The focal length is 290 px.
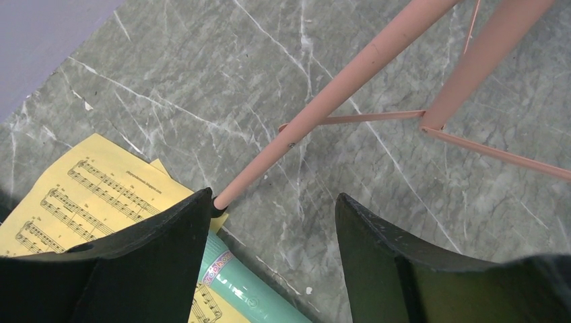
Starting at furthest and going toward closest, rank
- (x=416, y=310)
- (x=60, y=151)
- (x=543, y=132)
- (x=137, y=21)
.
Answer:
(x=137, y=21) → (x=60, y=151) → (x=543, y=132) → (x=416, y=310)

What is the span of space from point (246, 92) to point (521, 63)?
30.4 cm

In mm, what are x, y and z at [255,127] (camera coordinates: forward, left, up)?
(334, 33, 41)

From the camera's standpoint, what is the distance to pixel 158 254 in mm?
87

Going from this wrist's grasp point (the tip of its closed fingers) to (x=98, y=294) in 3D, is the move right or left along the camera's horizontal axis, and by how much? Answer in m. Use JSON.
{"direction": "left", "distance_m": 0.032}

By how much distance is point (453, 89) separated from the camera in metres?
0.201

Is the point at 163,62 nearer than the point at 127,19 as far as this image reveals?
Yes

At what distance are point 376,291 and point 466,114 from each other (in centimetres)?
28.9

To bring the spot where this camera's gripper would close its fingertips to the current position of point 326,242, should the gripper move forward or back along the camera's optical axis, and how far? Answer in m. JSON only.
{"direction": "forward", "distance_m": 0.138}

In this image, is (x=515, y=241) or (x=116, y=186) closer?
(x=515, y=241)

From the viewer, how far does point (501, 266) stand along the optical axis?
40mm

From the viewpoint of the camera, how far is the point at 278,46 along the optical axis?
1.185ft

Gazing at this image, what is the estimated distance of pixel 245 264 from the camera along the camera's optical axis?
29.3cm

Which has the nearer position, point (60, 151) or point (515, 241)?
point (515, 241)

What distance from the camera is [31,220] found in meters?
0.316

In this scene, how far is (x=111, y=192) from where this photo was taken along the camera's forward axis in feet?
1.050

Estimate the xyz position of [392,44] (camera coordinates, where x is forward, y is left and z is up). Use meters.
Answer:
(0.128, -0.048, 0.052)

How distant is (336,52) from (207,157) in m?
0.196

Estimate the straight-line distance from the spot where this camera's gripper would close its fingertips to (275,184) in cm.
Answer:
16.3

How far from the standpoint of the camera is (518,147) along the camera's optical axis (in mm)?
286

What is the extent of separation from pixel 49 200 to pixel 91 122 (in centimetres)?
10.8

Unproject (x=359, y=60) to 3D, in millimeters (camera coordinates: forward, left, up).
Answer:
(140, -36, 50)

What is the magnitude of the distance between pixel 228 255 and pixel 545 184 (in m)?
0.307

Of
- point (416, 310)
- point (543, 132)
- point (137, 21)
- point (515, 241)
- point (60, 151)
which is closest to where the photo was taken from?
point (416, 310)

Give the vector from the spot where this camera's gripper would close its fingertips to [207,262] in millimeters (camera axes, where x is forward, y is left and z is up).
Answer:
(108, 62, -71)

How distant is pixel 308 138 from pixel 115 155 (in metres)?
0.231

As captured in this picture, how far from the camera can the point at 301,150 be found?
0.318 m
